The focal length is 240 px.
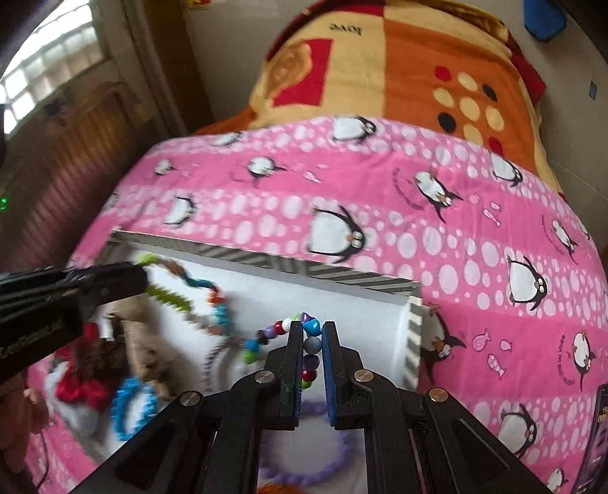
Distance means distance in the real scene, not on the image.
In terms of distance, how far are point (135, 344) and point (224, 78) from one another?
66.6 cm

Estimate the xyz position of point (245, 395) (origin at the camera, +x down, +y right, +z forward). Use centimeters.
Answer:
(4.5, -1.8, 6.2)

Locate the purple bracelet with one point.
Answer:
(304, 479)

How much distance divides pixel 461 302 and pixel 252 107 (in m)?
0.457

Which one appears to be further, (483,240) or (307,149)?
(307,149)

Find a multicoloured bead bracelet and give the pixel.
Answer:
[311, 344]

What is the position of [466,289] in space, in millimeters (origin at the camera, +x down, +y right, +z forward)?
(33, 136, 166)

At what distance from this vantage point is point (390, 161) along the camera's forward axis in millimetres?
234

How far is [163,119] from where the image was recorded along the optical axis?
0.512 meters

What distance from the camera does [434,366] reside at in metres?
0.141

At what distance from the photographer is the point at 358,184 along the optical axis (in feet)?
0.746

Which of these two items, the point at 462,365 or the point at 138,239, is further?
the point at 138,239

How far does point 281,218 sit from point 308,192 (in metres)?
0.038

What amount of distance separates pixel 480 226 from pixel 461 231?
2.6 centimetres

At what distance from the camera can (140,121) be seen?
44.3 cm

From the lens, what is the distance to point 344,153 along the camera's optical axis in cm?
25.0

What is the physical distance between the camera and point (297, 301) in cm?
18.3

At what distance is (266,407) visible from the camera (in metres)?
0.062
